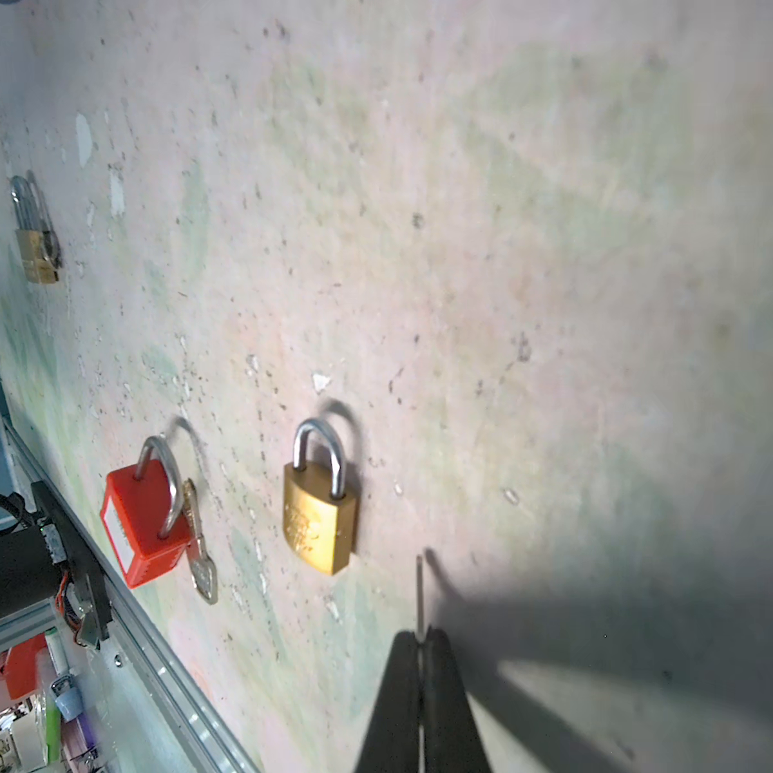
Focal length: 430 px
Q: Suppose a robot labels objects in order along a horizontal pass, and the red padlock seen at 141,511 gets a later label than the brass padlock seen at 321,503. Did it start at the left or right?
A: Right
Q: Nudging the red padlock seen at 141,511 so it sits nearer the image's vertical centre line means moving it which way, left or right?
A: Right
